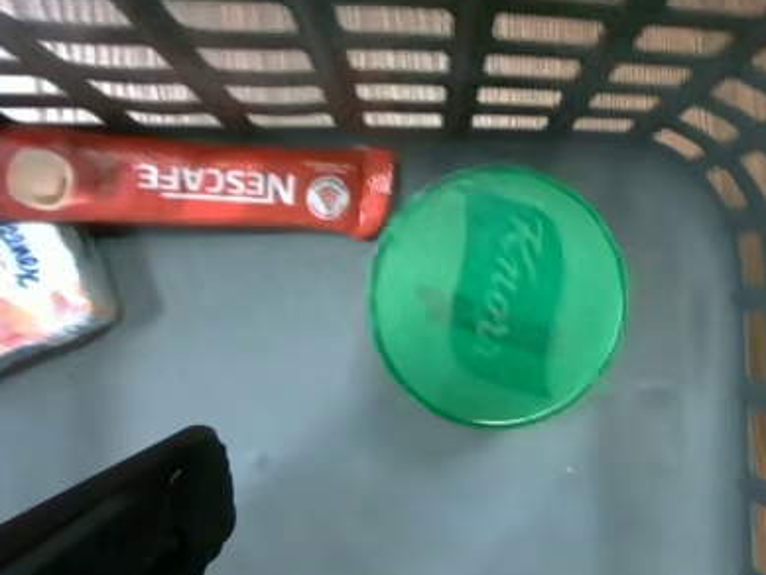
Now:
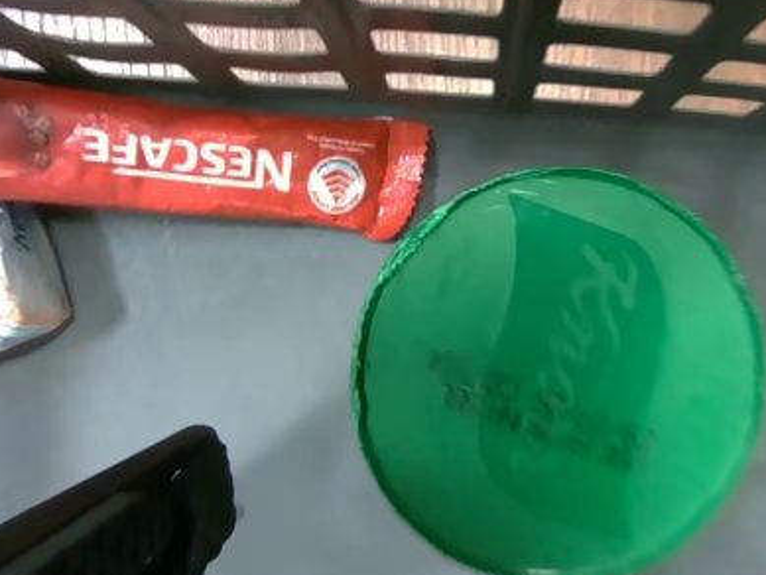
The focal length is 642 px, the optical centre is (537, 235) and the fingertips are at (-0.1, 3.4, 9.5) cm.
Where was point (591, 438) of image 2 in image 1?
[521, 335]
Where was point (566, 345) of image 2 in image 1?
[502, 277]
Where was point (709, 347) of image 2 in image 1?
[591, 274]
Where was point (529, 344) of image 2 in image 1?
[478, 278]
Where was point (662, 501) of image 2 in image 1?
[568, 372]
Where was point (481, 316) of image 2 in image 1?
[446, 262]
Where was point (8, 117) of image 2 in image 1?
[83, 159]
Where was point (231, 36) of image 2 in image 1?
[254, 93]
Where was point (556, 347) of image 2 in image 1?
[495, 279]
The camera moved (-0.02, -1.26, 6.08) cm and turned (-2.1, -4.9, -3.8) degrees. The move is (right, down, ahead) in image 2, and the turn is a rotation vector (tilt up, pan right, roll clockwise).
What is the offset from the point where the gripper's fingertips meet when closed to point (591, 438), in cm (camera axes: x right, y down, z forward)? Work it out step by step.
Same point in image 1: (521, 335)
Lens distortion: small
Without the rotation = (521, 335) rotated by (2.1, 4.9, 3.8) degrees = (570, 312)
Parallax in y = 312 - 438 = -126 px
Pixels from centre = 312 - 235 = 77 px
Depth = (focal length · move down - pixels from centre · move ahead) / parallax = (642 · (-1.26) - 77 · 6.08) / (-126) = (-808.92 - 468.16) / (-126) = -1277.08 / (-126) = 10.1 cm
Right of the camera = (x - centre x) · depth / focal length = (591 - 537) · 10.1 / 642 = 0.8 cm
Down from the camera = (y - centre y) · depth / focal length = (438 - 235) · 10.1 / 642 = 3.2 cm
Offset = (right, down, depth) - fingertips = (0.8, 3.2, 10.1) - (-0.1, 3.4, 9.5) = (0.9, -0.2, 0.6) cm
Between the fingers? maybe
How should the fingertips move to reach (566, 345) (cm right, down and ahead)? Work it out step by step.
Same point in image 1: (502, 277)
Lens distortion: small
Without the rotation = (502, 277) rotated by (2.1, 4.9, 3.8) degrees = (555, 253)
Parallax in y = 253 - 345 = -92 px
Pixels from centre = 253 - 235 = 18 px
Depth = (focal length · move down - pixels from centre · move ahead) / parallax = (642 · (-1.26) - 18 · 6.08) / (-92) = (-808.92 - 109.44) / (-92) = -918.36 / (-92) = 10.0 cm
Right of the camera = (x - centre x) · depth / focal length = (566 - 537) · 10.0 / 642 = 0.5 cm
Down from the camera = (y - centre y) · depth / focal length = (345 - 235) · 10.0 / 642 = 1.7 cm
Offset = (right, down, depth) - fingertips = (0.5, 1.7, 10.0) - (-0.1, 3.4, 9.5) = (0.6, -1.7, 0.5) cm
Between the fingers? maybe
